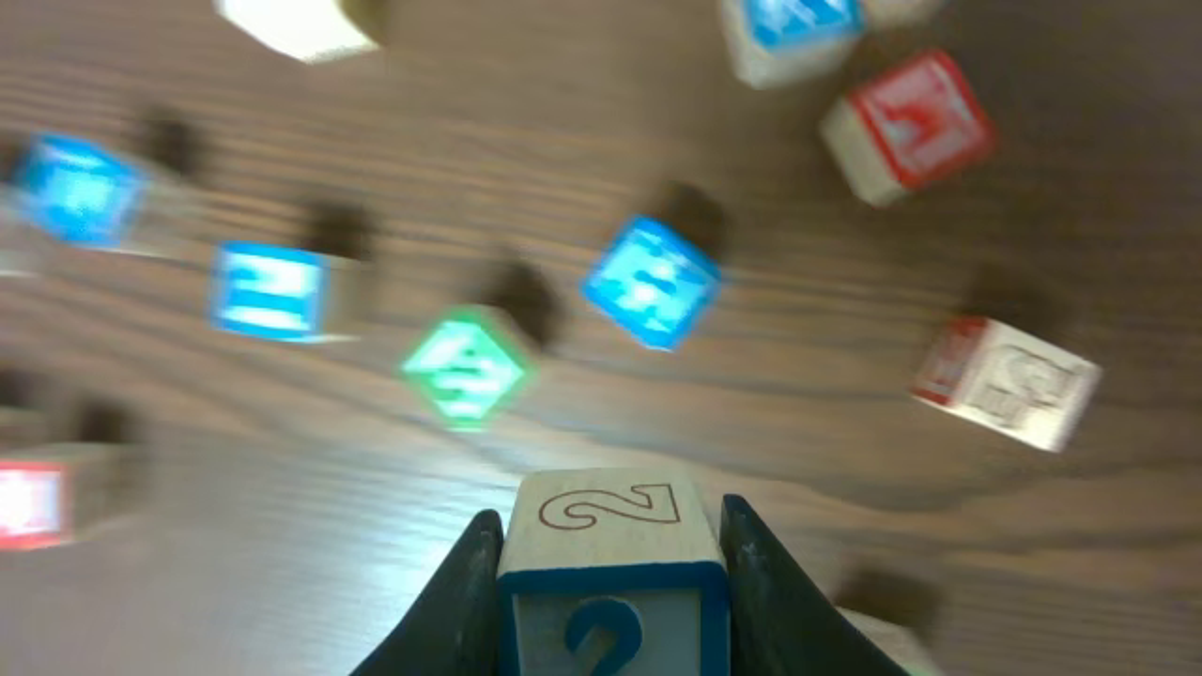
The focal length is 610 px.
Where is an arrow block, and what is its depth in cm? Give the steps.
Location: (286, 290)
Endpoints: (279, 341), (292, 248)
Apparent size = sqrt((292 - 279)^2 + (341 - 248)^2) = 94 px
True size: about 3.1 cm
Depth = focal length * true size / apparent size = 610 * 3.1 / 94 = 20.1 cm
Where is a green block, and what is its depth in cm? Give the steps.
Location: (470, 365)
Endpoints: (433, 329), (506, 400)
Apparent size = sqrt((506 - 433)^2 + (400 - 329)^2) = 102 px
True size: about 3.2 cm
Depth = focal length * true size / apparent size = 610 * 3.2 / 102 = 19.1 cm
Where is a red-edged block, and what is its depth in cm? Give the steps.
Location: (908, 128)
Endpoints: (880, 79), (933, 179)
Apparent size = sqrt((933 - 880)^2 + (179 - 79)^2) = 113 px
True size: about 3.2 cm
Depth = focal length * true size / apparent size = 610 * 3.2 / 113 = 17.3 cm
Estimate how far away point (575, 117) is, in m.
0.214
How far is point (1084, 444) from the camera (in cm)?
20.1
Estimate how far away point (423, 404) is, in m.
0.224
